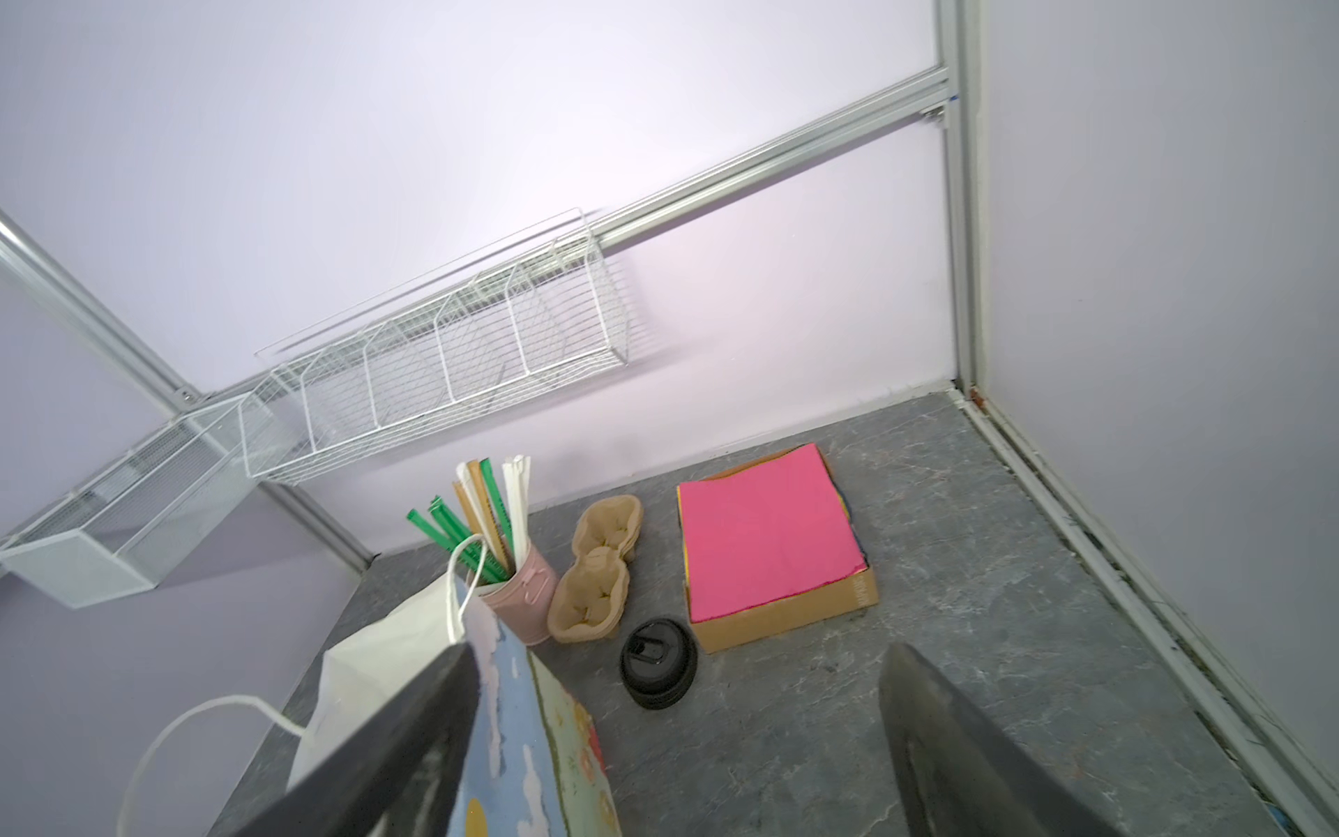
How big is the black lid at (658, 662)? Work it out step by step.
Real size ~ 8.6 cm
Opposite edges: (624, 685), (692, 640)
Size in the image = sqrt((692 - 624)**2 + (685 - 640)**2) = 82 px
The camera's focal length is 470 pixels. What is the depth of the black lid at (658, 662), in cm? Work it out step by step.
Distance = focal length * real size / size in the image = 470 * 8.6 / 82 = 49.3 cm
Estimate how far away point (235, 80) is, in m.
0.548
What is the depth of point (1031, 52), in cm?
42.4
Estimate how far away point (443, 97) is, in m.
0.552
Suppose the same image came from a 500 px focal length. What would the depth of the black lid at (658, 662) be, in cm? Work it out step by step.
Distance = focal length * real size / size in the image = 500 * 8.6 / 82 = 52.4 cm
